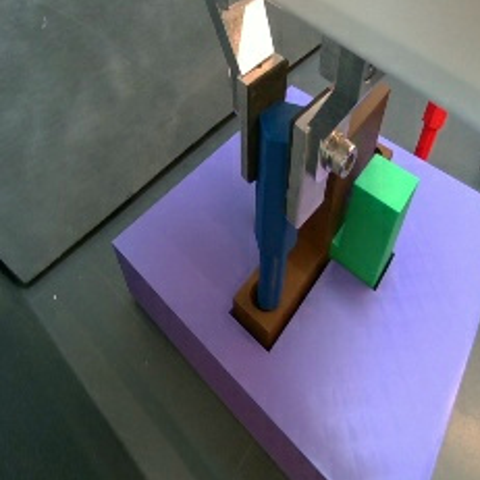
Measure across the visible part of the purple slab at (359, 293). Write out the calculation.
Physical span ≈ 24.2 cm
Edge pixels: (230, 406), (475, 193)
Apparent span = sqrt((475 - 230)^2 + (406 - 193)^2) = 325 px
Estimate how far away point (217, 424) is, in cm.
23.1
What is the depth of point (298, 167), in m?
0.116
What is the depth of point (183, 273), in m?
0.229
